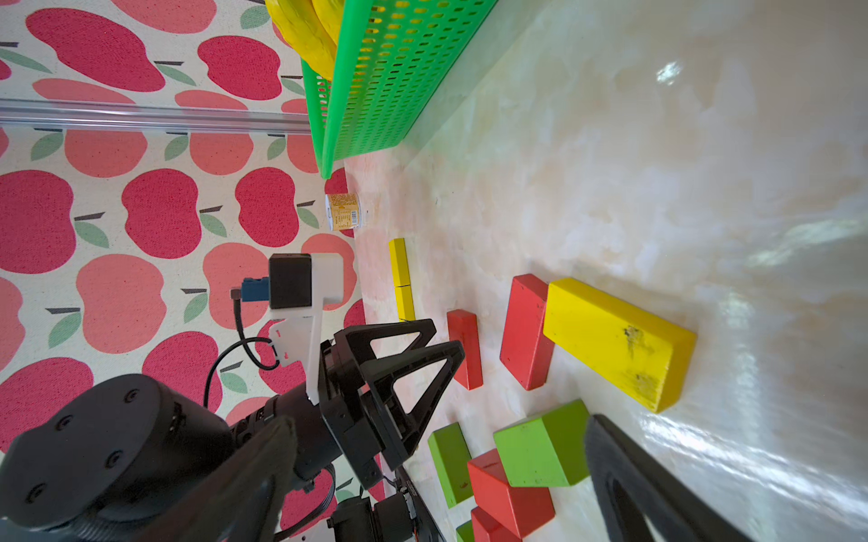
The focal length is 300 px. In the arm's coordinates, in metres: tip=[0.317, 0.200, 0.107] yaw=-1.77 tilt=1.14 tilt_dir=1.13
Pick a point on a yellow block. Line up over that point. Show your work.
Yellow block: at (617, 342)
Where the gripper would land: (617, 367)
Gap right in the picture: about -0.001 m
Gap up in the picture: about 0.011 m
Picture right, in the arm's axes = (cos(yaw), sin(yaw)) = (cos(-1.77), sin(-1.77)) = (-0.198, -0.980)
Picture up, in the arm's axes = (-sin(yaw), cos(yaw)) = (0.980, -0.198)
Move = gap right * picture right + gap up * picture up = -0.001 * (-0.198, -0.980) + 0.011 * (0.980, -0.198) = (0.011, -0.001) m
New position = tip + move = (0.317, 0.200) + (0.011, -0.001) = (0.328, 0.199) m
Distance to move = sqrt(0.011^2 + (-0.001)^2) = 0.011 m
Already lined up (within 0.02 m)? 0.011 < 0.02, so yes
